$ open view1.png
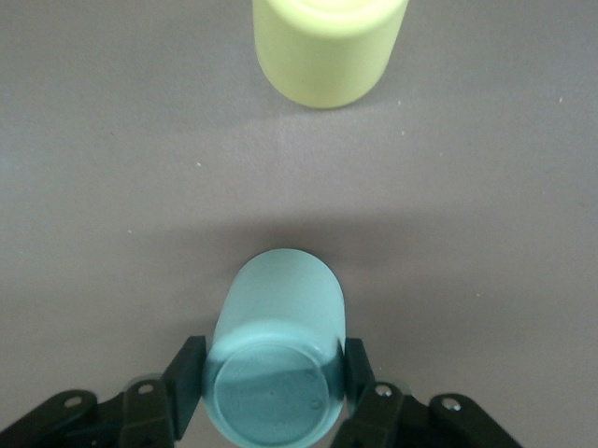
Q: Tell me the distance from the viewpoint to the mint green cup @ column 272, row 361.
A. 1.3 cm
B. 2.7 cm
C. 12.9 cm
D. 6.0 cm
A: C.
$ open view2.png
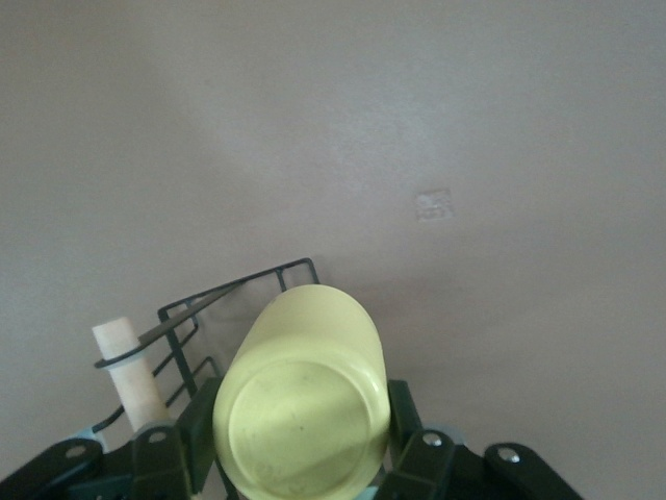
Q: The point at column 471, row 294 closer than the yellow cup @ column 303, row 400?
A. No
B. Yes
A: A.
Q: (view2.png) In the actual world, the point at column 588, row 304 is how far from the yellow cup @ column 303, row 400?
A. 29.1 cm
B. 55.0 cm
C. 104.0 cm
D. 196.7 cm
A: A.
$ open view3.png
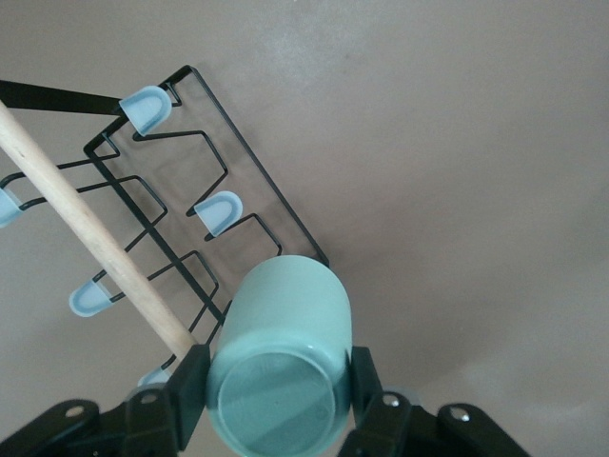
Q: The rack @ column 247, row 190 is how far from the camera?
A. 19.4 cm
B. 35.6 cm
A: B.
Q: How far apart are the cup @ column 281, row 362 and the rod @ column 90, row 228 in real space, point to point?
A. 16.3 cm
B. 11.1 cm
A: B.
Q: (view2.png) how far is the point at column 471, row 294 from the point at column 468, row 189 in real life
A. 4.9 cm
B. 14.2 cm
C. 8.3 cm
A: C.
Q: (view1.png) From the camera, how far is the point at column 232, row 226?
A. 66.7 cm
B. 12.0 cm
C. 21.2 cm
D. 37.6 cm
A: C.
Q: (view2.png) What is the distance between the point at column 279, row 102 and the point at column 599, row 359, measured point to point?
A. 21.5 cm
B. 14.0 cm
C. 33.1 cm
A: C.
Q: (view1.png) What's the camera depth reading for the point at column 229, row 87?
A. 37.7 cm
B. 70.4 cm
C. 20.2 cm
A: C.
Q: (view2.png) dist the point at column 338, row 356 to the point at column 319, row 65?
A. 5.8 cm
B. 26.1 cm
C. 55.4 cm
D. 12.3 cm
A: B.
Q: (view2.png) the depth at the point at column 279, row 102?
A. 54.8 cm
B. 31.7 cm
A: B.
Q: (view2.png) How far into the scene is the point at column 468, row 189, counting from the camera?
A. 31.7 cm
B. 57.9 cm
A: A.
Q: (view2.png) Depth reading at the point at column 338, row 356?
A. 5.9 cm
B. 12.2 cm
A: B.
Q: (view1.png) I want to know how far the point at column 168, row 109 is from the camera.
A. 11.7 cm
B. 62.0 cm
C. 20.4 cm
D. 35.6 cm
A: C.
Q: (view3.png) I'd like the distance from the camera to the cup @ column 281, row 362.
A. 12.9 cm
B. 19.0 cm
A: A.
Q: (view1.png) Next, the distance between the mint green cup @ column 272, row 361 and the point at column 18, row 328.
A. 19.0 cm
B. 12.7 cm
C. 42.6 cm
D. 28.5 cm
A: A.
